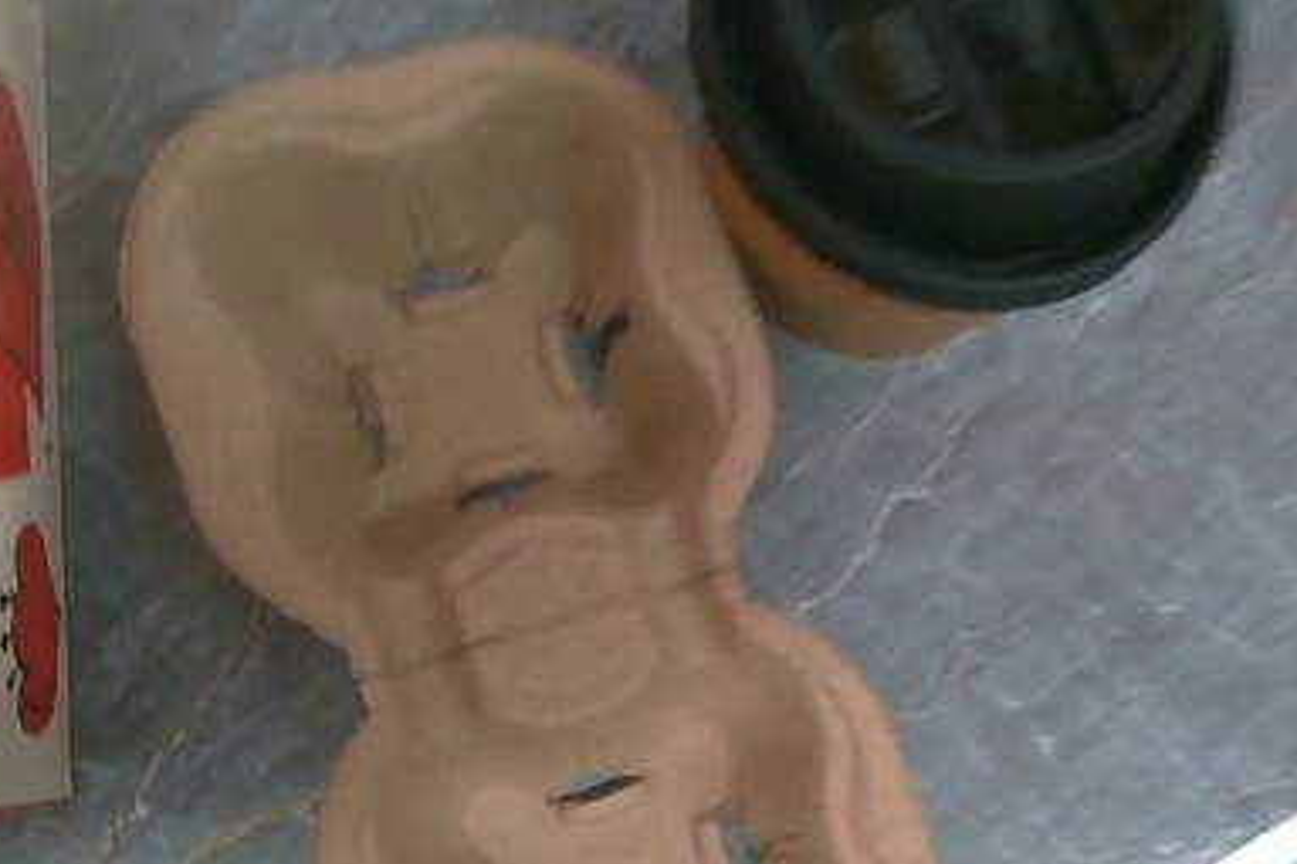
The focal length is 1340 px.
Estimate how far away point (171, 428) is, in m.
0.229
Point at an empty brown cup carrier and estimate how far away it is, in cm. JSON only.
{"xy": [546, 587], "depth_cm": 23.9}
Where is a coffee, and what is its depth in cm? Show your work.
Pixel: (956, 62)
Edge pixels: (692, 60), (1234, 60)
Span in the image = 1234 - 692 = 542 px
Actual span ≈ 8.4 cm
Distance from the camera = focal length · actual span / span in the image = 1340 · 8.4 / 542 = 20.8 cm
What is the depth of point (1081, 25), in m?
0.201
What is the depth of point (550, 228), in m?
0.277
